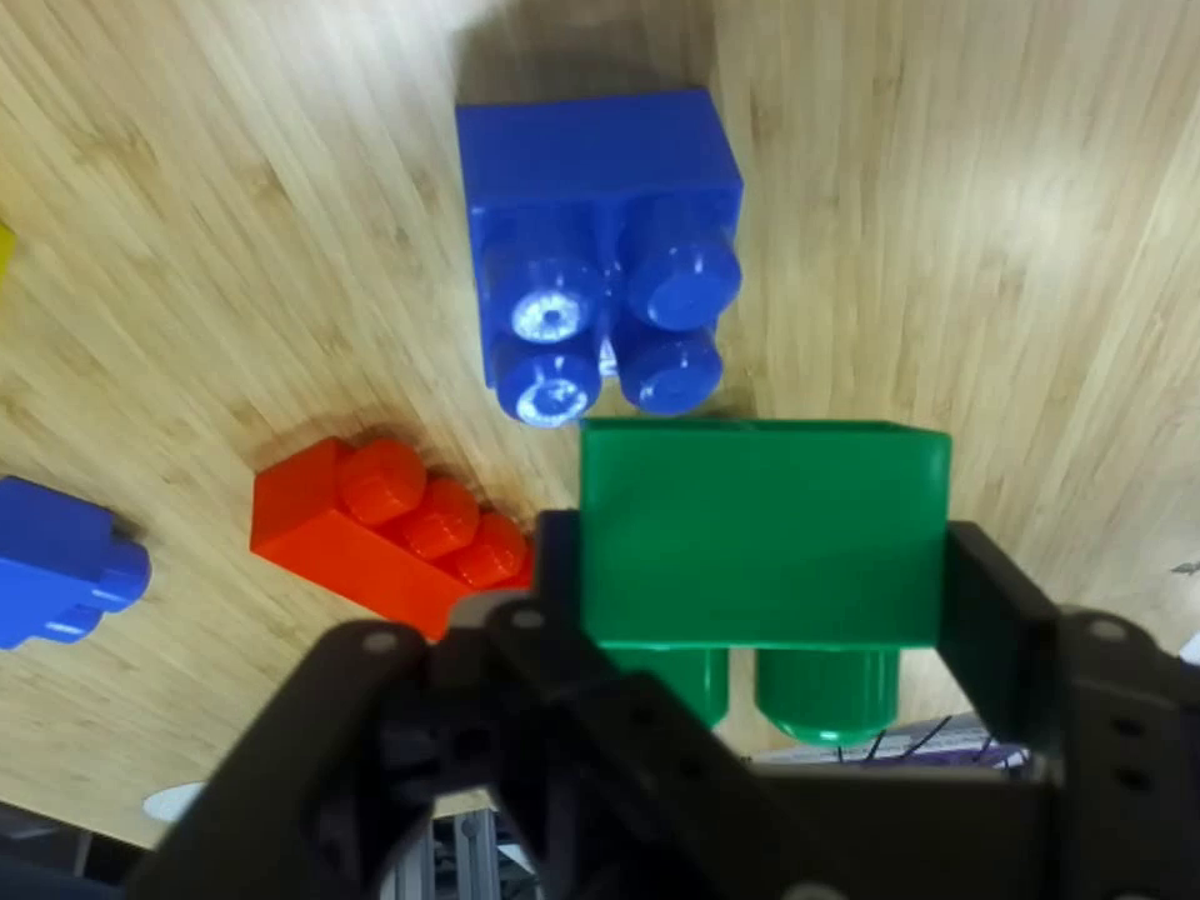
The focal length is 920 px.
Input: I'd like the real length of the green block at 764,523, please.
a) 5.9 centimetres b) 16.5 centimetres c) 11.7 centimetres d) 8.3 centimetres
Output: a)
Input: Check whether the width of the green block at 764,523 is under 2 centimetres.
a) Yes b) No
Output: b)
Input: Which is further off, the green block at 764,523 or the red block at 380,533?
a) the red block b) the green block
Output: a)
